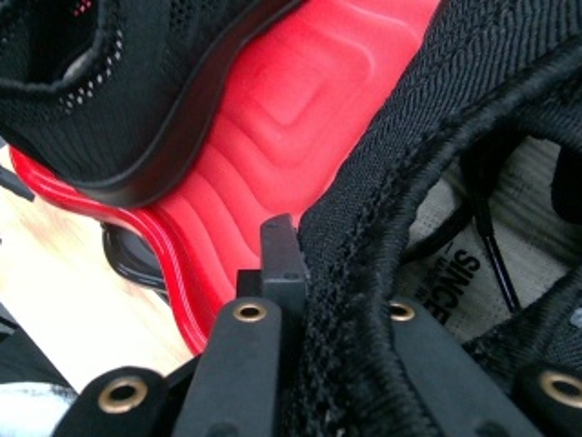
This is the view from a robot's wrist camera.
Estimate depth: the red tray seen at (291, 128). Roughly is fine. The distance from the camera to the red tray seen at (291, 128) is 23 cm.
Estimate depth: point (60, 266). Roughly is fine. The distance from the camera to point (60, 266) is 53 cm.
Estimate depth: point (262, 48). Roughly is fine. The distance from the camera to point (262, 48) is 23 cm.
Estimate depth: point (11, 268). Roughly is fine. The distance from the camera to point (11, 268) is 52 cm.
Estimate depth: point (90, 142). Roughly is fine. The distance from the camera to point (90, 142) is 17 cm.
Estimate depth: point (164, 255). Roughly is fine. The distance from the camera to point (164, 255) is 23 cm.
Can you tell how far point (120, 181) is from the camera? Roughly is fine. Along the camera's viewing axis, point (120, 181) is 20 cm out.
